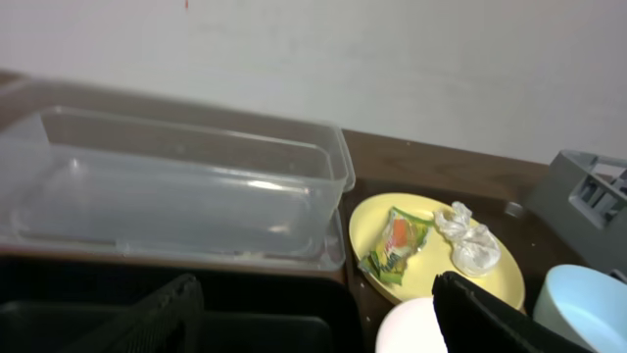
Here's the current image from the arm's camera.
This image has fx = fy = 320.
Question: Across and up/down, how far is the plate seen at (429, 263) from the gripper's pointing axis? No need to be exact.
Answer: Right by 12 centimetres / down by 16 centimetres.

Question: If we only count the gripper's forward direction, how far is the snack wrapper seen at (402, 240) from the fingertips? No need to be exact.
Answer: 22 centimetres.

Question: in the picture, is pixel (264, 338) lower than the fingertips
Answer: Yes.

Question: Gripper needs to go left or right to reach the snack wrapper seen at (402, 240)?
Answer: Right.

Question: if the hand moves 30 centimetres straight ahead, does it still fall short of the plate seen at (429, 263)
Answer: No.

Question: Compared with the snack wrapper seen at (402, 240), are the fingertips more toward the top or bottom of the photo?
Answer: Bottom.

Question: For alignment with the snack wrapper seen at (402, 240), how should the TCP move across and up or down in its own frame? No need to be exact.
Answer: Right by 10 centimetres / down by 15 centimetres.

